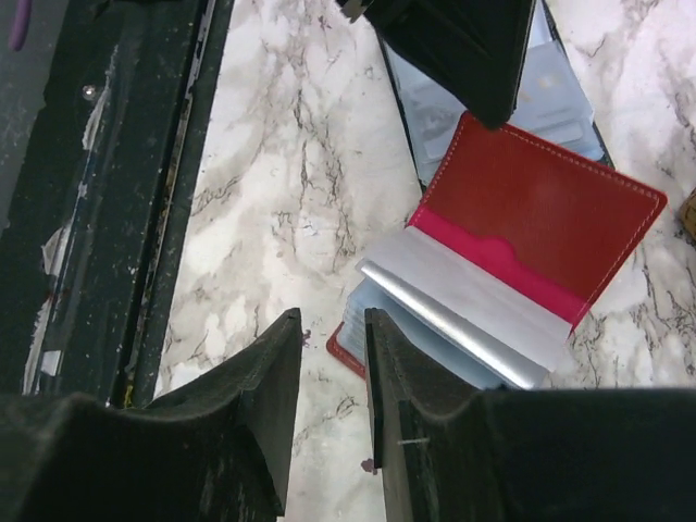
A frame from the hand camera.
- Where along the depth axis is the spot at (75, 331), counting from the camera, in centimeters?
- Around 28.9 centimetres.
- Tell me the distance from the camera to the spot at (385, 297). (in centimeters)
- It's roughly 20.8 centimetres from the lens.
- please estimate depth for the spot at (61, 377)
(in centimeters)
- 28.2 centimetres, roughly.
